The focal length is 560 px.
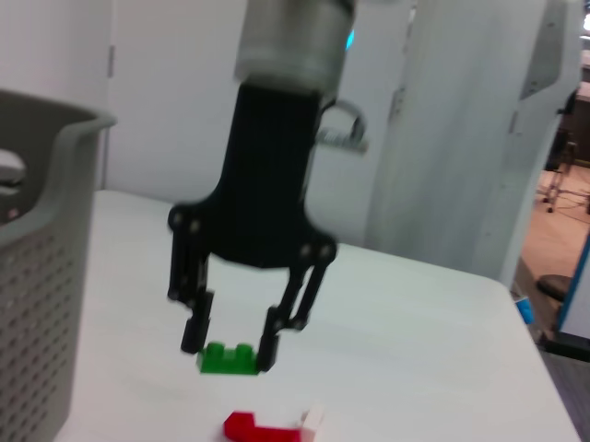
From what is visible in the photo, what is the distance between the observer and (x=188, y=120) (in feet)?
2.654

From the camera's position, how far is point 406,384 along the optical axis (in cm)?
46.8

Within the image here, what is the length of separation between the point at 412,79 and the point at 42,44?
46.7 cm

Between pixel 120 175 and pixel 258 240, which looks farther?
pixel 120 175

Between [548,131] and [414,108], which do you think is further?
[548,131]

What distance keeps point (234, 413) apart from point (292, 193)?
0.182 m

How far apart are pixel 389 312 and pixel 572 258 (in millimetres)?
3602

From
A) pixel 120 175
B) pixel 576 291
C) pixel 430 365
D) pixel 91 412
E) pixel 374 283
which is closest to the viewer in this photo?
pixel 91 412

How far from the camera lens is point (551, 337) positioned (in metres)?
2.463

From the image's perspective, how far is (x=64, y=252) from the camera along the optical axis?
0.931 ft

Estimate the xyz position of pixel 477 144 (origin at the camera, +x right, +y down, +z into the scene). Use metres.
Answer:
(0.269, -0.115, 0.804)

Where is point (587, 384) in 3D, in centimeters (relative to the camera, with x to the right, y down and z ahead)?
(114.1, 61.1, 216.5)

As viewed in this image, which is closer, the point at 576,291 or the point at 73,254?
the point at 73,254

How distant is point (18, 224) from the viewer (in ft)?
0.757

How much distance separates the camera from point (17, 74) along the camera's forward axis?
0.607 m

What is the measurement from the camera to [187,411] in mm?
384

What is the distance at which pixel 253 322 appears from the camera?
1.711 ft

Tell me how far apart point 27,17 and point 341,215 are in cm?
47.6

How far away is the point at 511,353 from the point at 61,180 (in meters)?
0.470

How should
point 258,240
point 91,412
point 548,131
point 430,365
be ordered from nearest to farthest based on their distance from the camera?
1. point 258,240
2. point 91,412
3. point 430,365
4. point 548,131

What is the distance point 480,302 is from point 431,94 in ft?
0.967

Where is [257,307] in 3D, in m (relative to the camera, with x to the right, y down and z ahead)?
(-0.031, 0.081, 0.555)

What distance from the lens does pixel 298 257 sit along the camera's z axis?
267mm
